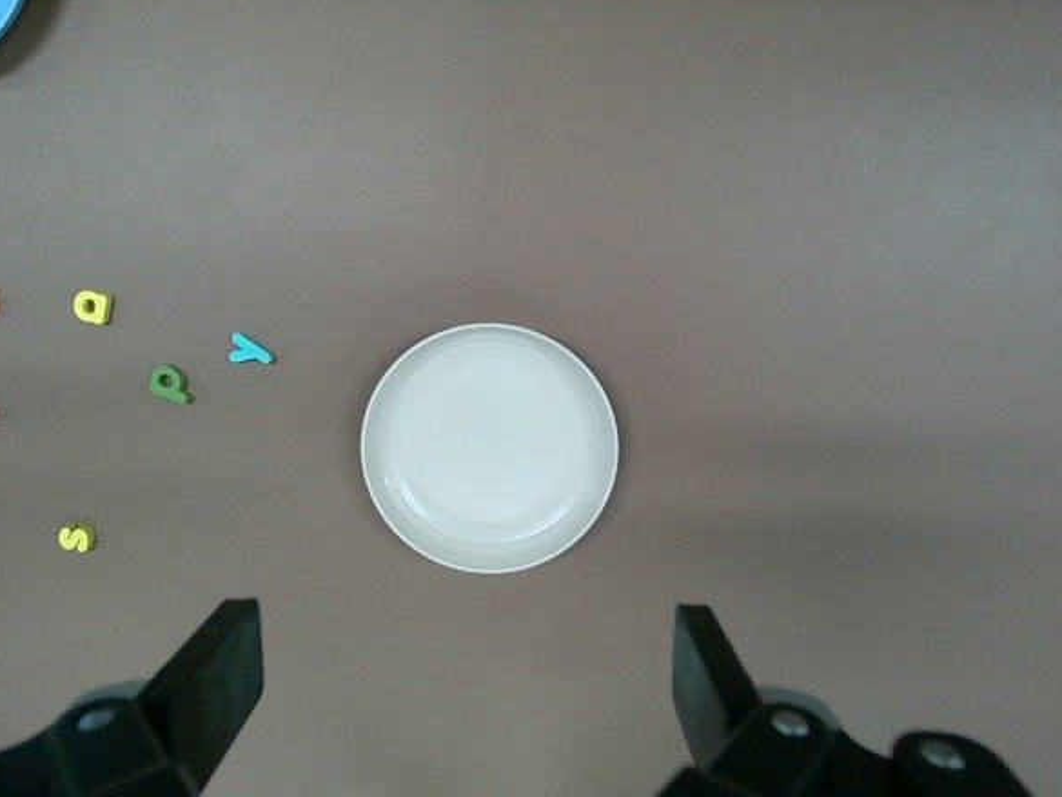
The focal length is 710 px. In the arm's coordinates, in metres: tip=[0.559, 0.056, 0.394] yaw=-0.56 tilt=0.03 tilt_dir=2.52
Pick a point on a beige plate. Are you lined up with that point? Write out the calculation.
Beige plate: at (491, 445)
Going straight down, the gripper lands at: (516, 383)
Error right in the picture ≈ -0.022 m
Error up in the picture ≈ -0.050 m
Picture right, in the arm's axes = (cos(yaw), sin(yaw)) = (cos(-0.56), sin(-0.56)) = (0.847, -0.531)
Picture up, in the arm's axes = (-sin(yaw), cos(yaw)) = (0.531, 0.847)
Move = error right * picture right + error up * picture up = -0.022 * (0.847, -0.531) + (-0.050) * (0.531, 0.847) = (-0.045, -0.031) m
Target = tip + move = (0.559, 0.056) + (-0.045, -0.031) = (0.514, 0.025) m
Distance to move = sqrt((-0.045)^2 + (-0.031)^2) = 0.055 m
Lined up (within 0.02 m)? 0.055 >= 0.02, so no
